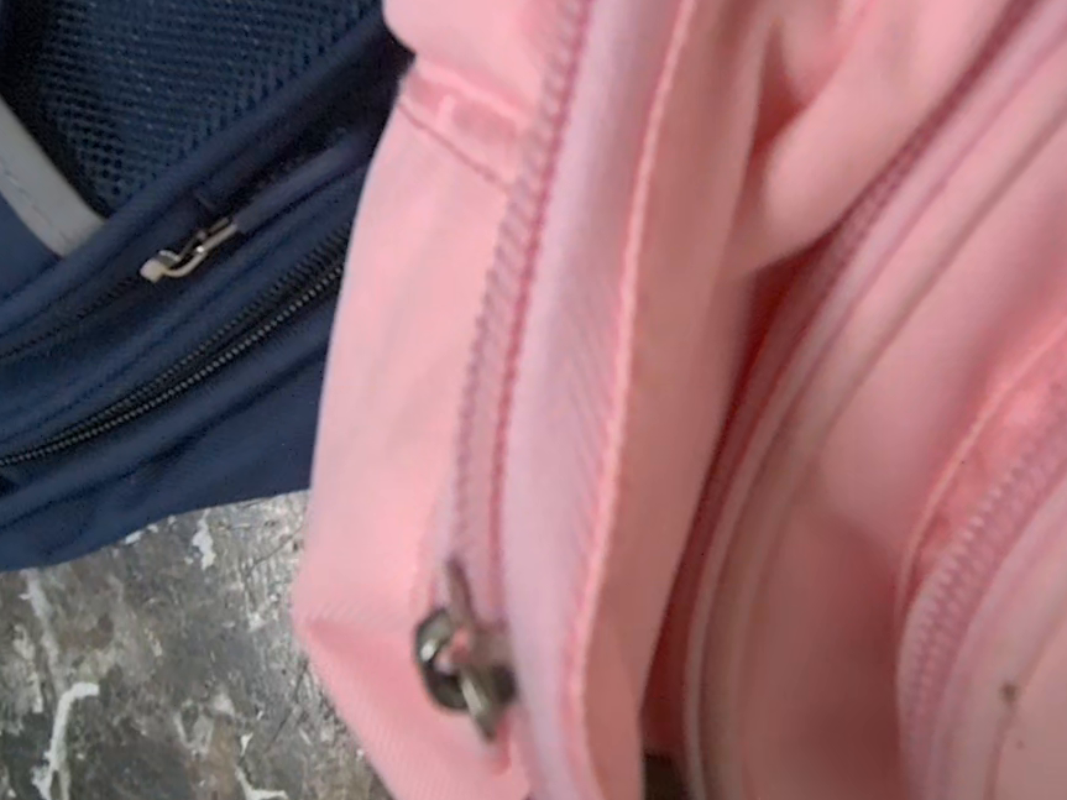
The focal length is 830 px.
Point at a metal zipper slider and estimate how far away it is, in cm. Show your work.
Position in the image: (170, 261)
Edge pixels: (143, 279), (237, 229)
Size in pixels = √((237 - 143)² + (279 - 229)²) = 106 px
True size ≈ 1.8 cm
Depth = focal length · true size / size in pixels = 830 · 1.8 / 106 = 14.1 cm
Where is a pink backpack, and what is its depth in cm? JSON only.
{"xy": [1060, 395], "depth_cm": 7.6}
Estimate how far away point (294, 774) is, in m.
0.198
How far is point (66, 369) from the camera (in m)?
0.154
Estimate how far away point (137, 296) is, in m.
0.149
